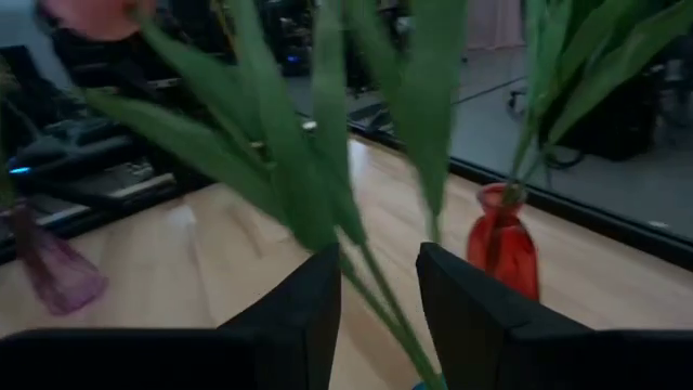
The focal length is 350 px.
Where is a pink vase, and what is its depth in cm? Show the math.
Pixel: (68, 282)
Endpoints: (13, 230), (87, 304)
Size in the image = sqrt((87 - 13)**2 + (304 - 230)**2) = 105 px
Actual size ~ 11.8 cm
Distance = focal length * actual size / size in the image = 350 * 11.8 / 105 = 39.3 cm
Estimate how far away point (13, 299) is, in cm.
48.3
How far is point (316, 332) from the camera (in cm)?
6.5
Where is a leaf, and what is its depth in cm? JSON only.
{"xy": [297, 180], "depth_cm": 11.2}
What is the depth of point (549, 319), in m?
0.06
